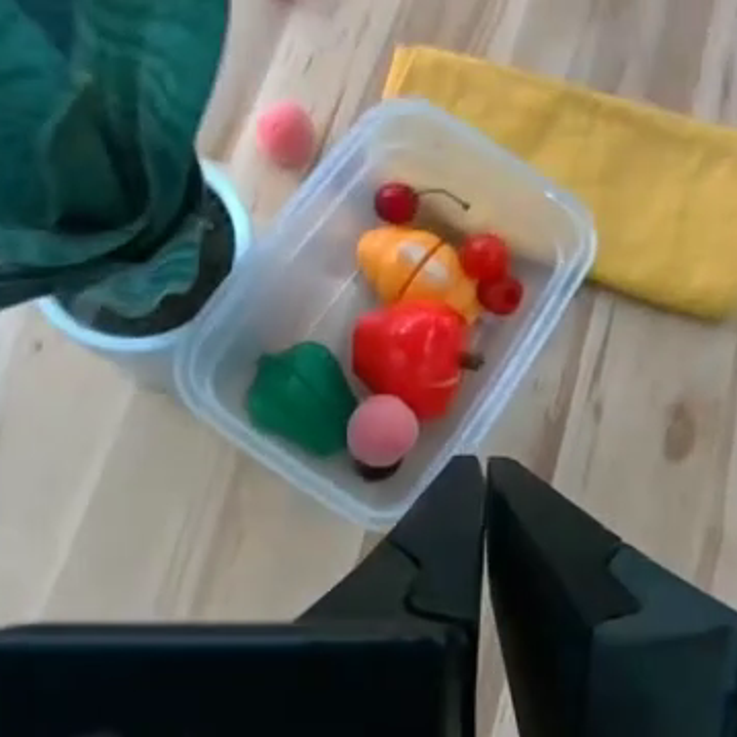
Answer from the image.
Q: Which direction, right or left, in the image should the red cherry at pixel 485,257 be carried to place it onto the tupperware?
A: Left.
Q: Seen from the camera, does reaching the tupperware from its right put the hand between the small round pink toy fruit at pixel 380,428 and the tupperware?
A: Yes.
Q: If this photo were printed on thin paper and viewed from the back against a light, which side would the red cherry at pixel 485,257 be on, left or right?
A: Left.
